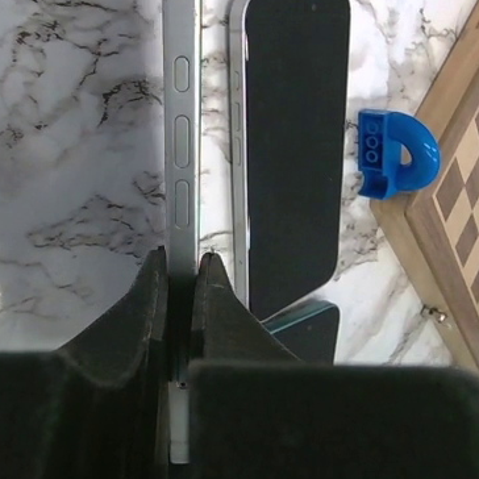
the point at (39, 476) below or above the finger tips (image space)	below
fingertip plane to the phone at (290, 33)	10.6cm
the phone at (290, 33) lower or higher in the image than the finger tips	higher
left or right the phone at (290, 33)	right
